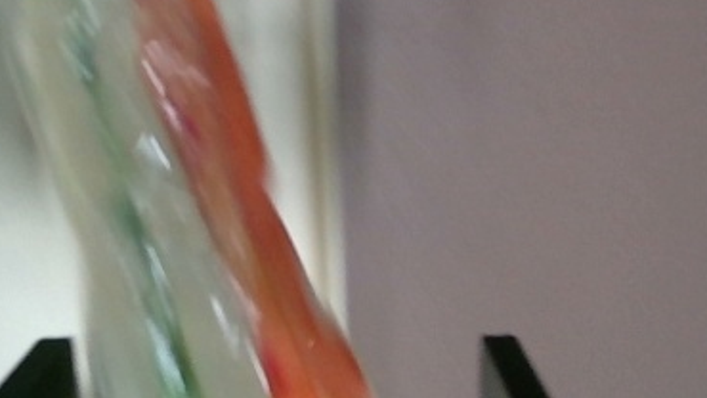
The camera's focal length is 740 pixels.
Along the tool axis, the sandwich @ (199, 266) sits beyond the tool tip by 0.009 meters.
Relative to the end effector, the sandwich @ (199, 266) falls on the left.
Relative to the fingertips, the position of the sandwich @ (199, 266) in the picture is higher.
